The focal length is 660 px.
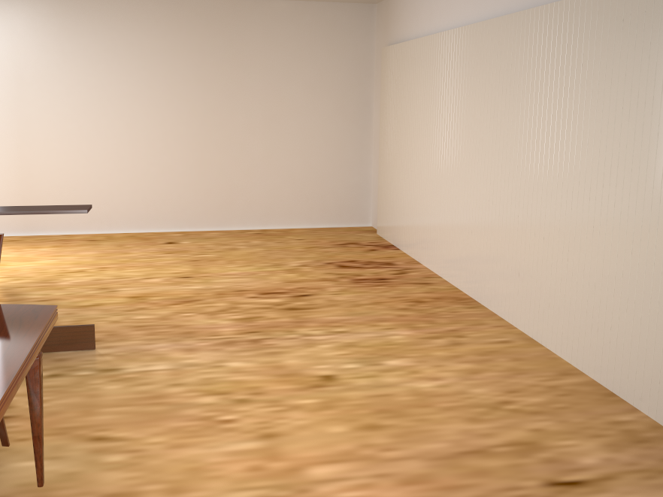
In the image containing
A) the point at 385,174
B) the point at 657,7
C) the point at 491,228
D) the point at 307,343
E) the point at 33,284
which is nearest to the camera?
the point at 657,7

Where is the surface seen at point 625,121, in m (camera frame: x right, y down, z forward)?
(1.38, -0.60, 3.13)

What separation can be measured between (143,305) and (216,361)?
1.17 metres

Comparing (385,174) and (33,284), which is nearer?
(33,284)

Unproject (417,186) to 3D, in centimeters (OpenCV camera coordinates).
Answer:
(76, -55, 588)

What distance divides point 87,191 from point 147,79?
1326 millimetres

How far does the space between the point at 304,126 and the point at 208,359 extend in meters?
4.07

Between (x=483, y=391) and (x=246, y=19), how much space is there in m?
4.96

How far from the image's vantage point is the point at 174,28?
6.69 meters

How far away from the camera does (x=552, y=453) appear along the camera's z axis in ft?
9.03

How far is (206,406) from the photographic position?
3089 mm

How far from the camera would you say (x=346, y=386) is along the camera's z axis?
333cm

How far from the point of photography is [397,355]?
3.75 metres

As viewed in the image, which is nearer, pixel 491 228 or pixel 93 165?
pixel 491 228

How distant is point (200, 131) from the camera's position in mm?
6978

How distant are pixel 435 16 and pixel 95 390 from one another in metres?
4.02

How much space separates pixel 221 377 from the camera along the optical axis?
11.2ft

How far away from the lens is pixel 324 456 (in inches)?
106

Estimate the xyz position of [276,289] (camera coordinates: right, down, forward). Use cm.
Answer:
(-41, 31, 499)

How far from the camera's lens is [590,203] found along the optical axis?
11.3ft

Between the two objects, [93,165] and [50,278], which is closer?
[50,278]

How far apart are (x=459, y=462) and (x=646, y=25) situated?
2062mm

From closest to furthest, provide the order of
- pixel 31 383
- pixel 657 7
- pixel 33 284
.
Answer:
pixel 31 383 → pixel 657 7 → pixel 33 284
